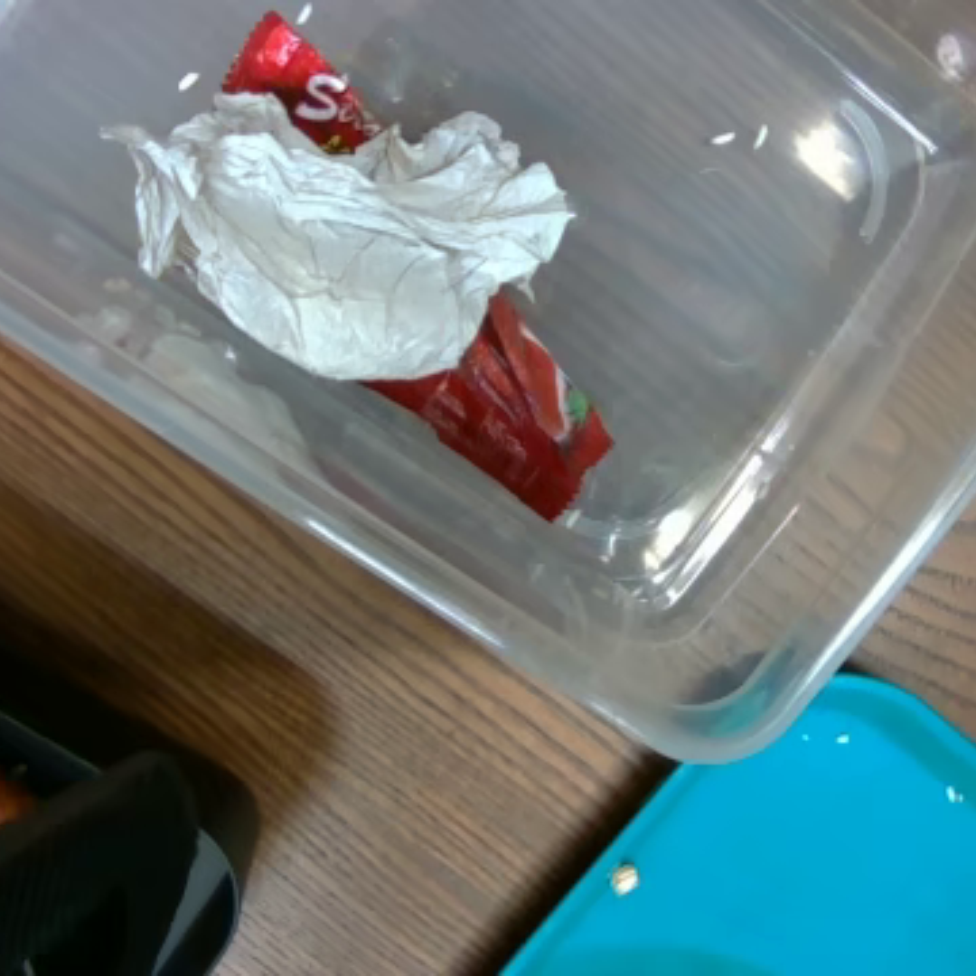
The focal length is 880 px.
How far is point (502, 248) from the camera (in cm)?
20.7
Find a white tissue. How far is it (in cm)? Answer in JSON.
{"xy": [361, 248], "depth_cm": 19.9}
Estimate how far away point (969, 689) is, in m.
0.282
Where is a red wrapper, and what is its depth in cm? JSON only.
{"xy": [508, 410], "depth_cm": 22.7}
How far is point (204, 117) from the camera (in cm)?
20.2
